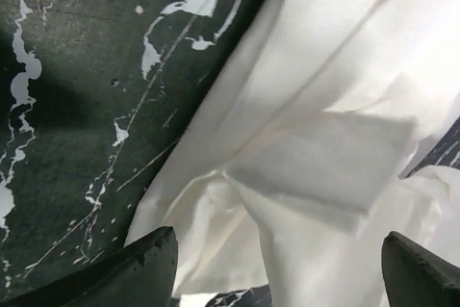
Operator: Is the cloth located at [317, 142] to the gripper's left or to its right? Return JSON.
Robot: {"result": "right"}
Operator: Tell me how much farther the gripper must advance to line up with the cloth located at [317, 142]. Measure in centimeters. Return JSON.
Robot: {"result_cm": 4.0}
